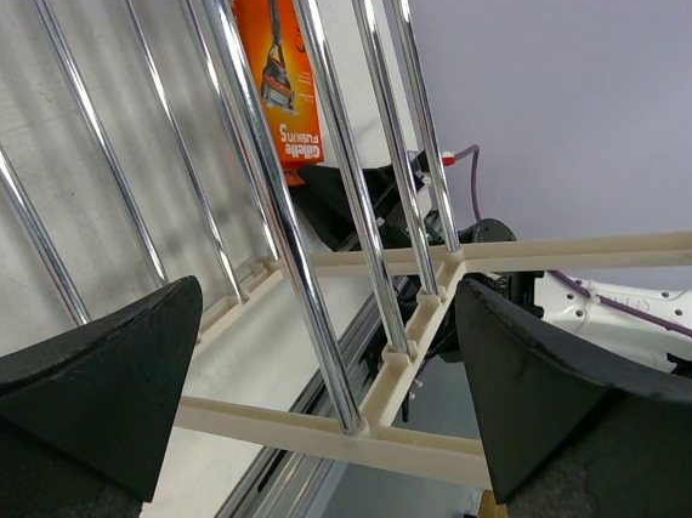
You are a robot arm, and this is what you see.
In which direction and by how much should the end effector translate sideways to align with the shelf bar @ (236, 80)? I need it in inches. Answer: 1.1 inches to the left
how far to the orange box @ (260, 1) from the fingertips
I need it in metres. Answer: 0.368 metres
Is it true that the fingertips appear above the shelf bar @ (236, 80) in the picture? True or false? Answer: False
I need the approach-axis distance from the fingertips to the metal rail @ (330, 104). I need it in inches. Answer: 2.8 inches
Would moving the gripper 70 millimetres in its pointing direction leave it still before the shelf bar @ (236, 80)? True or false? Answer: False
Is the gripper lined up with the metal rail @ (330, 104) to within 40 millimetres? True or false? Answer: True
